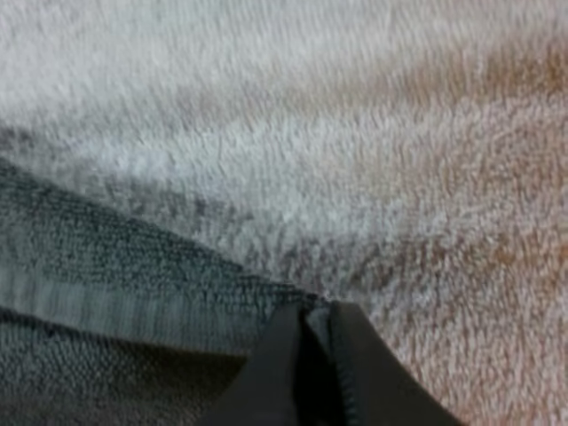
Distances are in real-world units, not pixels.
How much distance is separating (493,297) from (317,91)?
77 mm

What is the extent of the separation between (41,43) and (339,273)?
126mm

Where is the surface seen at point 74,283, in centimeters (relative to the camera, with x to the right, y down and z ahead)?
(-6.4, 1.9, 16.2)

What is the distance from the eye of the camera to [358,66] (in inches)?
6.33

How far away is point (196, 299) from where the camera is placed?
15.6 centimetres

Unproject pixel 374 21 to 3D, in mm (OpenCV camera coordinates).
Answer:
(25, -60, 163)

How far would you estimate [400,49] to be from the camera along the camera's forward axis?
6.26 inches

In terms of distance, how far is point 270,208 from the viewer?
16.1cm

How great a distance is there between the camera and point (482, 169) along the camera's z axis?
0.152 metres

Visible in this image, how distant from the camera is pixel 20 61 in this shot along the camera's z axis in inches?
7.19

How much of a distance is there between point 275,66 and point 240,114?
18 millimetres

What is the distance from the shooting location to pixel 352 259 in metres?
0.155

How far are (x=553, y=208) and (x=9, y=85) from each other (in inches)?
6.82

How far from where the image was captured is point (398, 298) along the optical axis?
153 millimetres

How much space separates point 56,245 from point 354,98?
3.95 inches

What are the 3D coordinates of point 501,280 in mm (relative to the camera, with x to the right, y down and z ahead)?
(58, 16, 149)

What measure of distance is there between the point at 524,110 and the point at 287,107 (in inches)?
2.67

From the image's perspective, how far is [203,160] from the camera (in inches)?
6.56
